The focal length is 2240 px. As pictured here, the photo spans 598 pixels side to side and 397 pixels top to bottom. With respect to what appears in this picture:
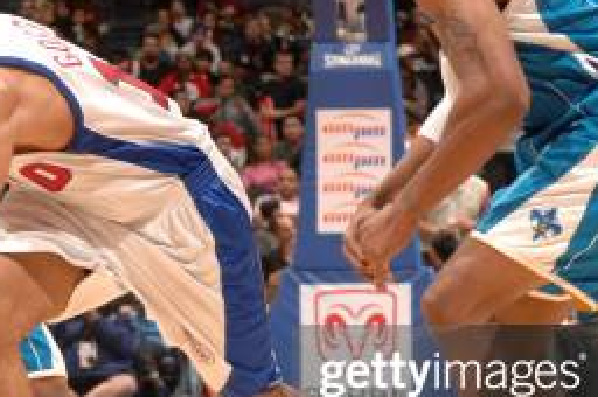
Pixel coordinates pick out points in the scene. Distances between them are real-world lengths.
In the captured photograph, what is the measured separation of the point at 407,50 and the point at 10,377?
44.4ft

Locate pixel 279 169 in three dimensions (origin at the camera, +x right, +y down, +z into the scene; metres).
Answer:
(-0.14, -0.20, 15.70)

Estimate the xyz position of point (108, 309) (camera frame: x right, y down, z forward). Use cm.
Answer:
(-120, 70, 1404)

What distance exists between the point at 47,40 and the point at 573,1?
4.11ft

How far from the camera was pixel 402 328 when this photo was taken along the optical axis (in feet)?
40.5

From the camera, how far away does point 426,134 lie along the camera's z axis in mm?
5517

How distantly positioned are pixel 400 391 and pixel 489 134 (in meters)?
4.11

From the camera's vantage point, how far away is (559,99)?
17.5ft

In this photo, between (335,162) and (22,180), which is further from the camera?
(335,162)

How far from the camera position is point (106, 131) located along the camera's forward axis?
533 cm

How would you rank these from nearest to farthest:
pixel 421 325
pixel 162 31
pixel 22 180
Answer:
pixel 22 180, pixel 421 325, pixel 162 31

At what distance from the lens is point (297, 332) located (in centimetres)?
1263

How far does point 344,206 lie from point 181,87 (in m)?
5.76

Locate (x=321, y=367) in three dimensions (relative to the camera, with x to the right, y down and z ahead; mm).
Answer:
(108, 825, 10928)

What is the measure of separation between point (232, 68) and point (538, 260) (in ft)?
44.1

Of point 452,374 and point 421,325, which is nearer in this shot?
point 452,374

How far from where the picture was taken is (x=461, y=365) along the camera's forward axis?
544cm

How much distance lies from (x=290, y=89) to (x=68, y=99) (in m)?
12.9

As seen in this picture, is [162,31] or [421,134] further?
[162,31]

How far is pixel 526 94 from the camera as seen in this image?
16.1 ft

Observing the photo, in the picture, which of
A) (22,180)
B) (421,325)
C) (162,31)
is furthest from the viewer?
(162,31)

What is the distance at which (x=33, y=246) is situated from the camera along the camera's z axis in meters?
5.38

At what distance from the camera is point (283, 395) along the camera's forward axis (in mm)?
5637
